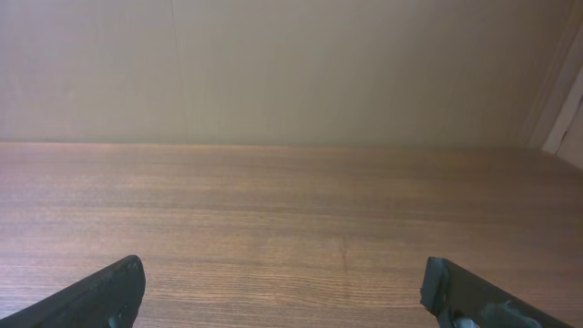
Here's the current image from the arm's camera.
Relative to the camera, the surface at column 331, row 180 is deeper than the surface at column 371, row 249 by 146 millimetres.
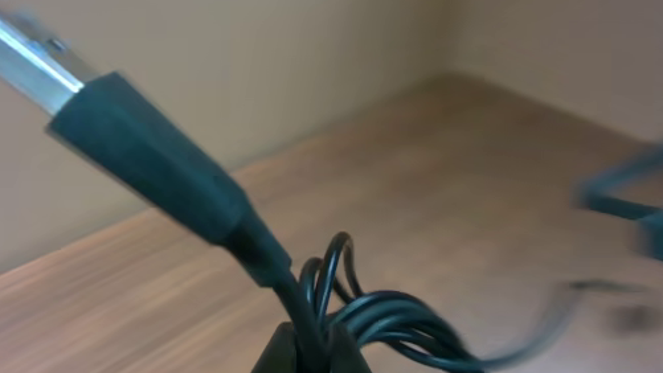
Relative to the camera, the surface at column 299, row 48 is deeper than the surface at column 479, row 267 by 152 millimetres.
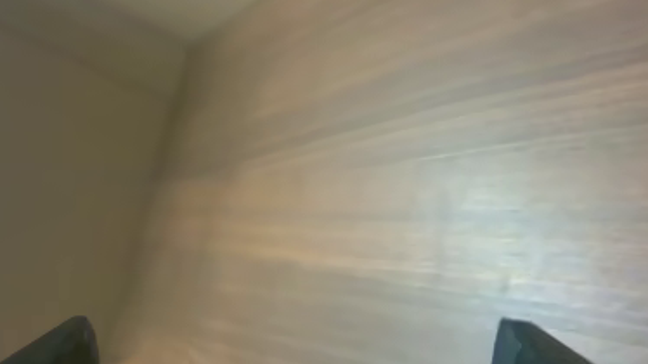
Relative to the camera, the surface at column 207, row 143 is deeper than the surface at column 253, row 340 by 249 millimetres.
